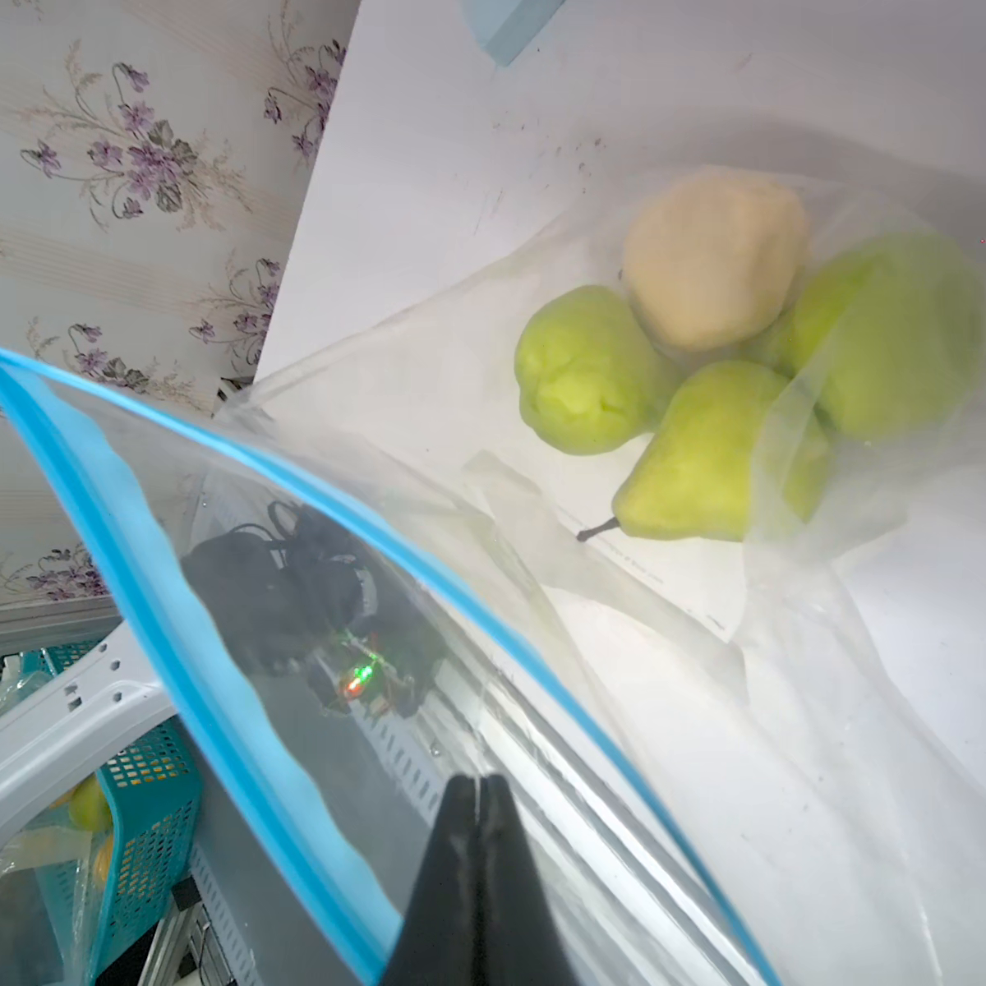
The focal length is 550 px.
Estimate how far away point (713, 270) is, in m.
0.236
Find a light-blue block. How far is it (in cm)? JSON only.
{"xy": [499, 39], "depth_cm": 36.8}
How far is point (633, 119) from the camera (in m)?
0.323
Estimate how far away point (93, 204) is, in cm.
48.6
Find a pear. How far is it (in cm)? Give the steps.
Position in the image: (597, 381)
Edges: (536, 311), (633, 437)
Span in pixels = √((633 − 536)² + (437 − 311)²) = 159 px
Actual span ≈ 7.5 cm
Depth = focal length × actual span / span in pixels = 550 × 7.5 / 159 = 25.9 cm
